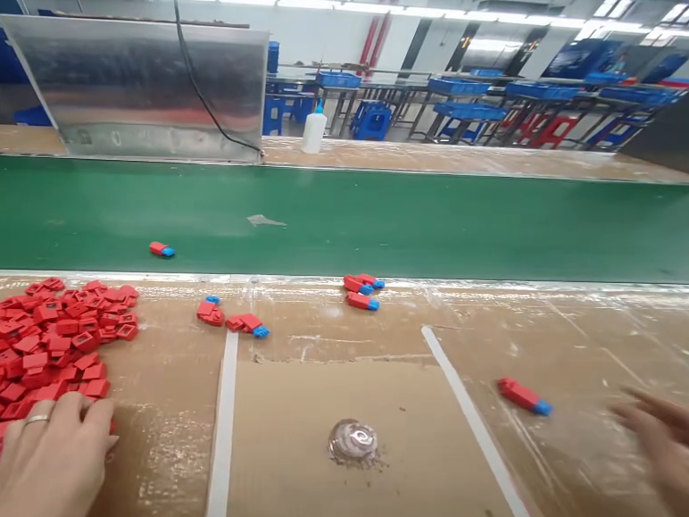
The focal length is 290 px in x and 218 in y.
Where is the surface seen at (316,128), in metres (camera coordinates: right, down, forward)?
(-0.099, -0.573, 0.957)

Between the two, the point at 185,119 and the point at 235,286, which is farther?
the point at 185,119

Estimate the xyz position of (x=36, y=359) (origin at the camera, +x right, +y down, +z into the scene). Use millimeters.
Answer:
(-310, 140, 216)

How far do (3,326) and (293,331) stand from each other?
0.353 metres

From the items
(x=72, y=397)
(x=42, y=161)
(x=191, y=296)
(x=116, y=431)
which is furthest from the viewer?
(x=42, y=161)

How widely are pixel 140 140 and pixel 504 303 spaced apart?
1032 millimetres

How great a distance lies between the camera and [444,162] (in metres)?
1.194

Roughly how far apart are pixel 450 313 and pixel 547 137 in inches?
234.60

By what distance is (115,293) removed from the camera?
0.329m

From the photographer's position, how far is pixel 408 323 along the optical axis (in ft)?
1.516

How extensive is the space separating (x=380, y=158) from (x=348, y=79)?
277.8cm

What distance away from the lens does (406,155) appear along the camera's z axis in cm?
117.9

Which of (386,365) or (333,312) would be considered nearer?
(386,365)

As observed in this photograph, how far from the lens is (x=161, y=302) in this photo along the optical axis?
36.3 cm

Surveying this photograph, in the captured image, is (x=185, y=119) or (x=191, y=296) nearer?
(x=191, y=296)

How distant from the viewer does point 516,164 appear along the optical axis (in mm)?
1348

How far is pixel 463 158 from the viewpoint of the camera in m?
1.298

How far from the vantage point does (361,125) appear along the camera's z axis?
3.719 m

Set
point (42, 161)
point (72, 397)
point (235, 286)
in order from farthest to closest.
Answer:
point (42, 161) > point (235, 286) > point (72, 397)

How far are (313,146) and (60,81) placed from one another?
0.752 m

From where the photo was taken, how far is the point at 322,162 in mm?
963

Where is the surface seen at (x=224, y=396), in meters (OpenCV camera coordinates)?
(-0.130, 0.202, 0.292)

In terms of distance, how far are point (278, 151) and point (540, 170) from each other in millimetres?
997
